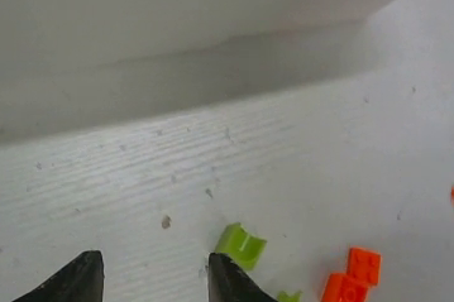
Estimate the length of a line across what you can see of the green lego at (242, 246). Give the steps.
True size: about 1.8 cm
Edge pixels: (221, 234), (258, 256)
Apparent size = sqrt((258 - 221)^2 + (256 - 234)^2) = 43 px
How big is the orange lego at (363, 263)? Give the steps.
True size: about 1.5 cm
Edge pixels: (362, 281), (365, 249)
Apparent size = sqrt((365 - 362)^2 + (281 - 249)^2) = 32 px
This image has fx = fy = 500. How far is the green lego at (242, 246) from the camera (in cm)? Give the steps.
Distance from the camera = focal length * true size / apparent size = 500 * 1.8 / 43 = 20.9 cm
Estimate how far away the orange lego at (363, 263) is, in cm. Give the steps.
Distance from the camera = focal length * true size / apparent size = 500 * 1.5 / 32 = 23.4 cm
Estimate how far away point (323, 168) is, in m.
0.244
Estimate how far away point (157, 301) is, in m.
0.209
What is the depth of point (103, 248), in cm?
20.6
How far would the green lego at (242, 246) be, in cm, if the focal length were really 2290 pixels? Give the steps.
Distance from the camera = focal length * true size / apparent size = 2290 * 1.8 / 43 = 95.9 cm
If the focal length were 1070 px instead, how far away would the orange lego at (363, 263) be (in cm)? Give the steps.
Distance from the camera = focal length * true size / apparent size = 1070 * 1.5 / 32 = 50.2 cm
